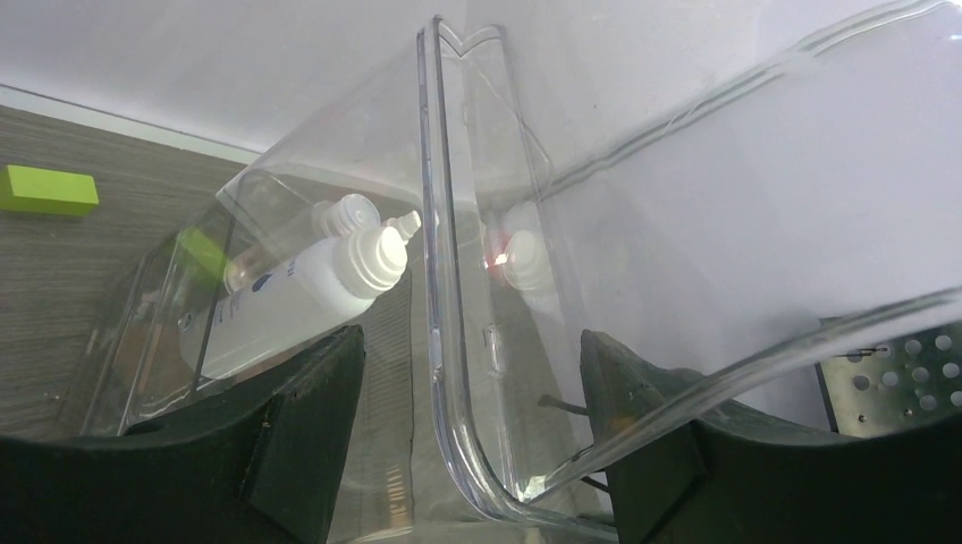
Prompt: From the camera's view, does the green brick @ [38, 192] add to the count of things on the gripper's left side?
Response: Yes.

Prompt: By the rule that equal-sized things look smaller with distance, which of two equal-sized objects at these positions would seem smallest, the white bottle @ [331, 291] or the green brick @ [38, 192]?
Response: The green brick.

Prompt: To centre the green brick @ [38, 192], which direction would be counterproductive to pan, right or left?
Response: Right.

Prompt: If the items were listed from top to bottom as they appear in the image, would the green brick @ [38, 192] come before the white bottle @ [331, 291]?
Response: Yes.

Prompt: To get the white bottle @ [331, 291] closer to the gripper, should someone slide it left or right in the camera image?
Response: Right.

